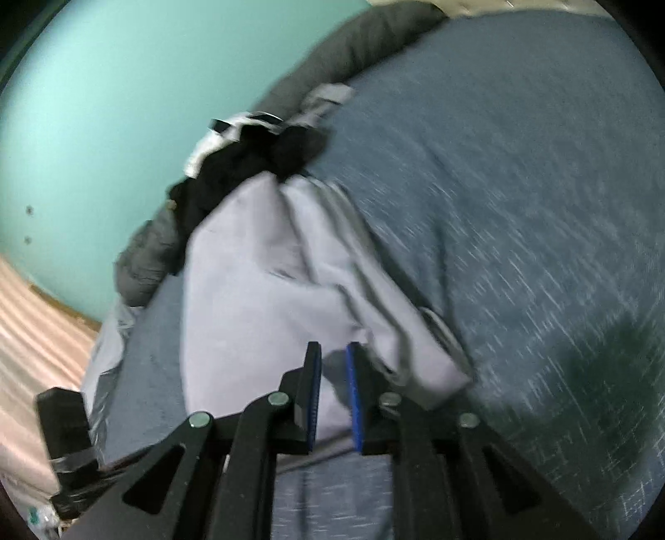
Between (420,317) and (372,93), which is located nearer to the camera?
(420,317)

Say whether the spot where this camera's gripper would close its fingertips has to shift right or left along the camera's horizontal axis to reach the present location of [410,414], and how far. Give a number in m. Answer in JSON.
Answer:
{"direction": "right", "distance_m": 0.025}

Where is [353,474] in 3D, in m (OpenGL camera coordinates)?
(0.013, -0.116, -0.120)

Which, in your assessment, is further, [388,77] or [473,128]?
[388,77]

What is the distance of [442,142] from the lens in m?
0.223

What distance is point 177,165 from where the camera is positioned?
0.955m

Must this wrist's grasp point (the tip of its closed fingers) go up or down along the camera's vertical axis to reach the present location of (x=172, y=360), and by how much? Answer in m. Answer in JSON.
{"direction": "down", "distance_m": 0.123}

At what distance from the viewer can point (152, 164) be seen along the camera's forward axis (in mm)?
902

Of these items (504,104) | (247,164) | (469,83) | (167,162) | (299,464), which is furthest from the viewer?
(167,162)

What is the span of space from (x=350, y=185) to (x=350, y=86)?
584mm

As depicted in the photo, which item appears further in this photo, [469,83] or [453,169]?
[469,83]

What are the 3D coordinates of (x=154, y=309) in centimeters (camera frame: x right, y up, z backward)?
(-69.3, -10.8, -81.5)

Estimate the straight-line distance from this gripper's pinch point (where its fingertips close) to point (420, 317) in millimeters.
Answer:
55

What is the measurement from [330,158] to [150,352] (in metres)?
0.716

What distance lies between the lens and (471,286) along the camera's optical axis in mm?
143

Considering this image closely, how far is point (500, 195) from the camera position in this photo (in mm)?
150

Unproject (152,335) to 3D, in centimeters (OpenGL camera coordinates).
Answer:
(-58.2, -17.5, -66.1)

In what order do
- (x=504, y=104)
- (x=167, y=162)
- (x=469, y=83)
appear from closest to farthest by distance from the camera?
1. (x=504, y=104)
2. (x=469, y=83)
3. (x=167, y=162)

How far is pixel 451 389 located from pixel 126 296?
4.164 ft

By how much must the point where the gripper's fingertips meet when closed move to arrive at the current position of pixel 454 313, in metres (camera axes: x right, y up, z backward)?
(0.074, 0.017, -0.014)

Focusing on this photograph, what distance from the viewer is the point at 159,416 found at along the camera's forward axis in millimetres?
353

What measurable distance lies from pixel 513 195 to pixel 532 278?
70 mm

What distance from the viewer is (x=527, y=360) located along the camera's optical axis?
9.4cm

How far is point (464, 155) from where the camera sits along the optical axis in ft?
0.633

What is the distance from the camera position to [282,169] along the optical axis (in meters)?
0.426

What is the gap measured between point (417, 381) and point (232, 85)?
4.052 ft

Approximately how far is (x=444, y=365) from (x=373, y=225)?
14.8 centimetres
